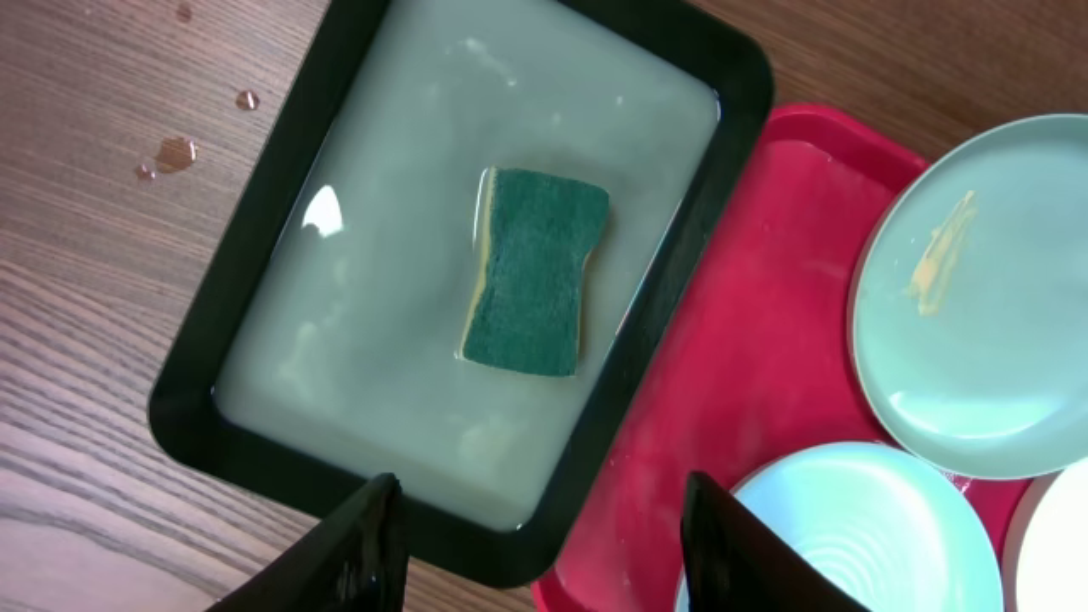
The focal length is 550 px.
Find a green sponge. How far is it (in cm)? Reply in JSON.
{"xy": [541, 209], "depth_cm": 24.7}
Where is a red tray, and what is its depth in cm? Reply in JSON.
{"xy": [750, 393], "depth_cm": 29.4}
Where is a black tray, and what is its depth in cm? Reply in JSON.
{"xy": [500, 560], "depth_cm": 26.5}
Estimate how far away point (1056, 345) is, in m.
0.304
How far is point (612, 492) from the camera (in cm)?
29.0
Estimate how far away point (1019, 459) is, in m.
0.297
